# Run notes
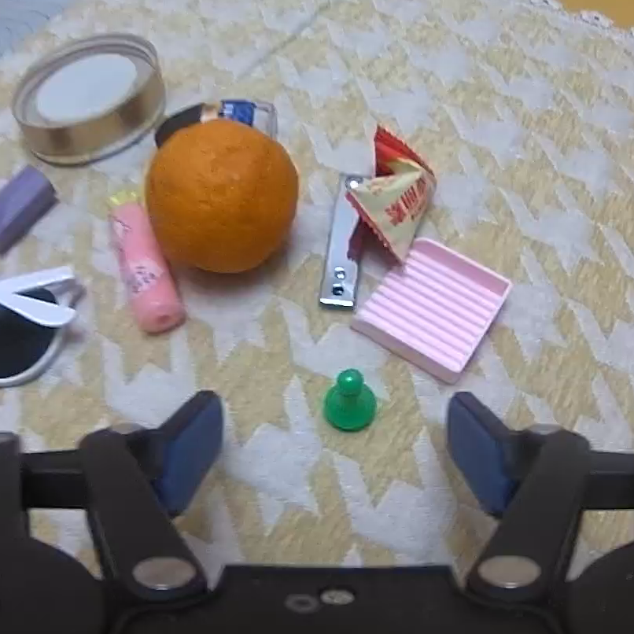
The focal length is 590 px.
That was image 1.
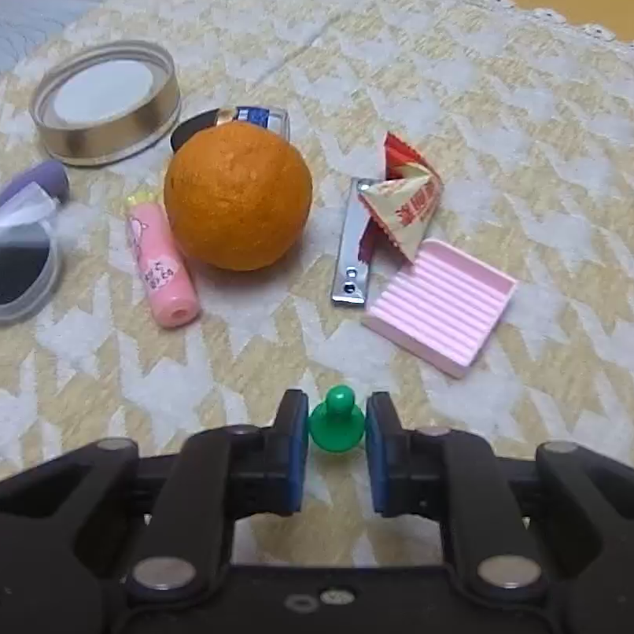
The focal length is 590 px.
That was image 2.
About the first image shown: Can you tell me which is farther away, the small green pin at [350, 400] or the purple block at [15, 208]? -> purple block
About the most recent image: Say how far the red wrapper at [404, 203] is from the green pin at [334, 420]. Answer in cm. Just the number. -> 9.9
